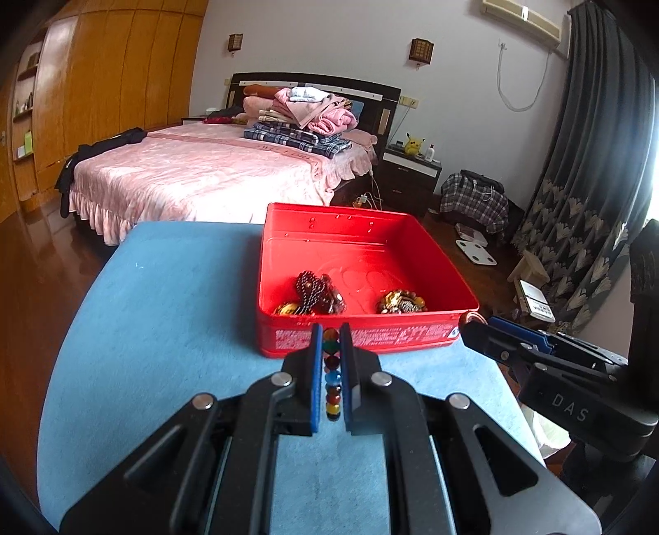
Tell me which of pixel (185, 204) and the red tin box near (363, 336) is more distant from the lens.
Pixel (185, 204), by depth.
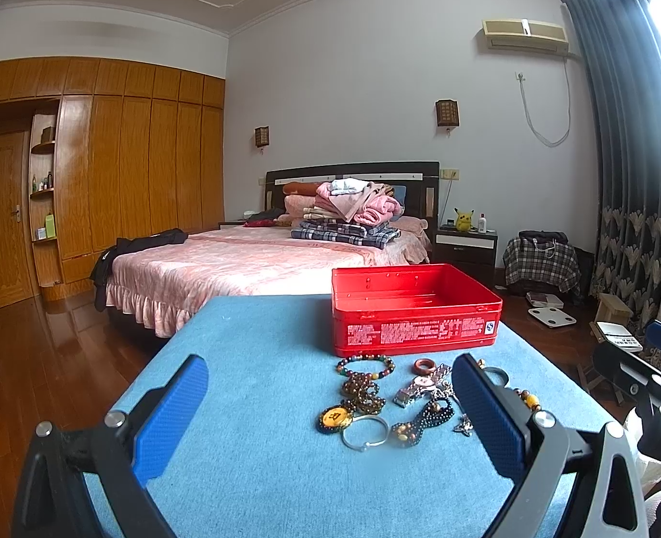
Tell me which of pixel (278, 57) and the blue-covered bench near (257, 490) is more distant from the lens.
Pixel (278, 57), by depth.
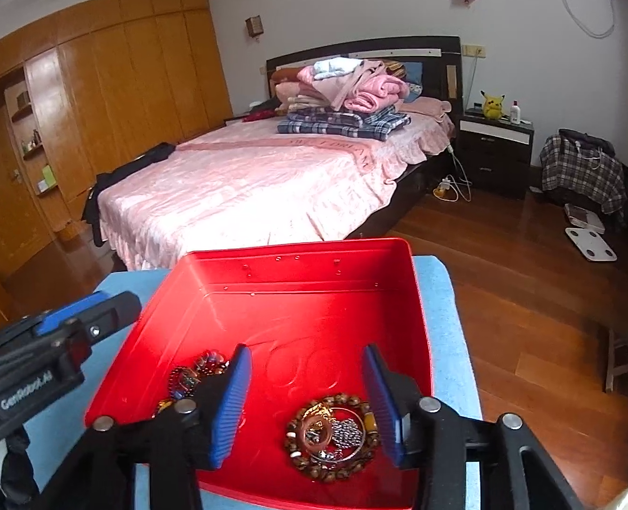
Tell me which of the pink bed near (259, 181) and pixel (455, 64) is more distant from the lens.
Pixel (455, 64), by depth.
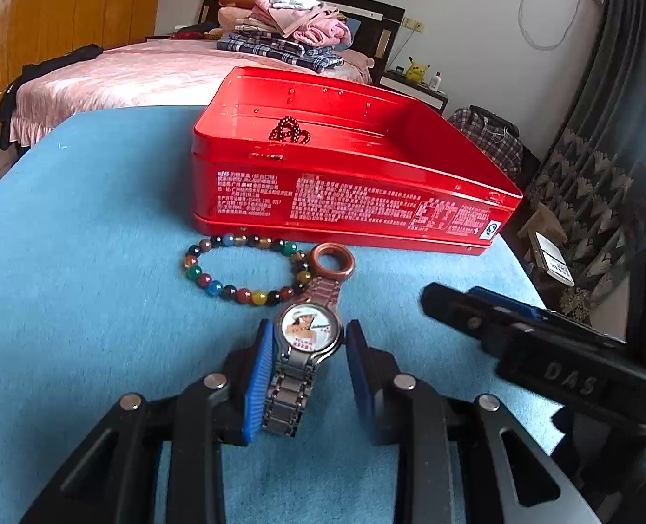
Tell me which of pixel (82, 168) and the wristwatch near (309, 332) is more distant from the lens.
Pixel (82, 168), by depth.
